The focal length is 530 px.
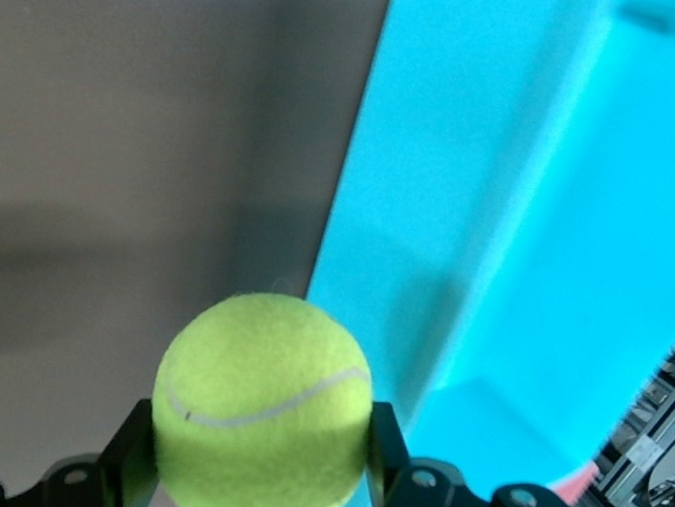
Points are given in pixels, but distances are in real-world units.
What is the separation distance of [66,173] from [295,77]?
9.5 centimetres

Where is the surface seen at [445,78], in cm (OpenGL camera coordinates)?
(3.9, 6.4, -19.2)

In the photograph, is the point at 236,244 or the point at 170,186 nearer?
the point at 170,186

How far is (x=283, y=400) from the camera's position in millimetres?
134

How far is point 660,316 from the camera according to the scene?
36.0cm

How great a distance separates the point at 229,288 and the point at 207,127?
0.082 metres

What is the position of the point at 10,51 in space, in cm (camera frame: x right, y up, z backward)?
(-9.8, 6.1, -14.8)

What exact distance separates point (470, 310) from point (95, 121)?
147 millimetres

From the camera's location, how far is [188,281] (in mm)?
232

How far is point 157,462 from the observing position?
141 millimetres

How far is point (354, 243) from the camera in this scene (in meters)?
0.243

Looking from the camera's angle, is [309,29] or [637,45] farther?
[637,45]

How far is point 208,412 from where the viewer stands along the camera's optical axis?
13.2cm

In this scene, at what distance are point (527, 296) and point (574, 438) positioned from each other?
111 millimetres

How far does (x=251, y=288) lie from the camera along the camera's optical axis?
25.6cm

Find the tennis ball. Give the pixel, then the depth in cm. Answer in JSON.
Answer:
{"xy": [264, 419], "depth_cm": 13.1}

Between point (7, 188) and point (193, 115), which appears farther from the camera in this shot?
point (193, 115)

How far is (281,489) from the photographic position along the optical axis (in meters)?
0.130
